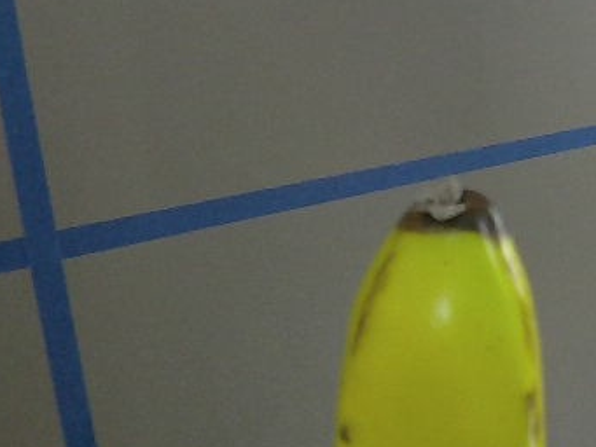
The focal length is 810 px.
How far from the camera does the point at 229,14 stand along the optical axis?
11.91 inches

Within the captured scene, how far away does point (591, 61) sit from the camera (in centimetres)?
39.9

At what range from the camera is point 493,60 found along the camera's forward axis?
367 millimetres

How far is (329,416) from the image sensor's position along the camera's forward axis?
331 millimetres

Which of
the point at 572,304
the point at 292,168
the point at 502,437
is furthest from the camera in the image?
the point at 572,304

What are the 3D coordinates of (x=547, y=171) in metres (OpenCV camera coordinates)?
(0.122, -0.025, 0.386)

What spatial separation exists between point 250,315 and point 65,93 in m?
0.105

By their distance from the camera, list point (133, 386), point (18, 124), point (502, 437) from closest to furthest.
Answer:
1. point (502, 437)
2. point (18, 124)
3. point (133, 386)

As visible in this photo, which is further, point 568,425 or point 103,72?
point 568,425

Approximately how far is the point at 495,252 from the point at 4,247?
0.184 meters

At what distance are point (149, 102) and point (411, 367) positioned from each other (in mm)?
191

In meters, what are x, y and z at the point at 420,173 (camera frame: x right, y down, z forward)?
(0.053, -0.022, 0.349)

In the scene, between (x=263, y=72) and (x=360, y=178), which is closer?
(x=263, y=72)

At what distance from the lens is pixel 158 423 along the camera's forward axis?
0.975ft

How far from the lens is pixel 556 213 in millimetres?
390

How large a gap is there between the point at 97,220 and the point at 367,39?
13.2cm

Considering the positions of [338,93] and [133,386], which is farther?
[338,93]

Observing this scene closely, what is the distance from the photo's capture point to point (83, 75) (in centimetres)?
27.8

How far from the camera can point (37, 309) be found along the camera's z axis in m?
0.275

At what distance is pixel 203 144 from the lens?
0.984 ft

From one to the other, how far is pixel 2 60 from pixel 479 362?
7.93 inches

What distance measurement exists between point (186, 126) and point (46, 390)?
0.328ft

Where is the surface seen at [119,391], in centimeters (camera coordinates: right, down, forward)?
(-6.0, 5.7, 29.0)
